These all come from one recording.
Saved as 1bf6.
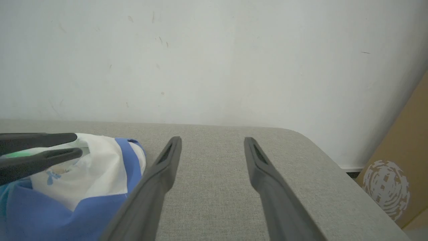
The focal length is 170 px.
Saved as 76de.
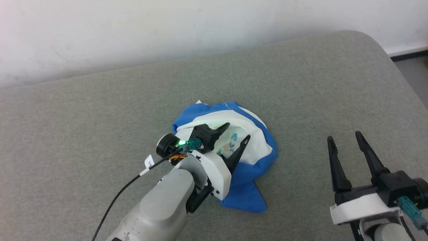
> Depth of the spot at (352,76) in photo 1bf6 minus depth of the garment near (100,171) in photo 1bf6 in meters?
0.372
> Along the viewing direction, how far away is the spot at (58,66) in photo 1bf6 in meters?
0.496
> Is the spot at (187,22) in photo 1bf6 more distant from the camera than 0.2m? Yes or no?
yes
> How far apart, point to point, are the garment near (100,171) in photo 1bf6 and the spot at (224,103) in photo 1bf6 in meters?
0.449
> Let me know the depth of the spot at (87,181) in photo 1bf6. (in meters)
0.172
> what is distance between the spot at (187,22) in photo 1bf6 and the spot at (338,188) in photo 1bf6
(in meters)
0.518
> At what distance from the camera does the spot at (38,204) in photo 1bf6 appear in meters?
0.146
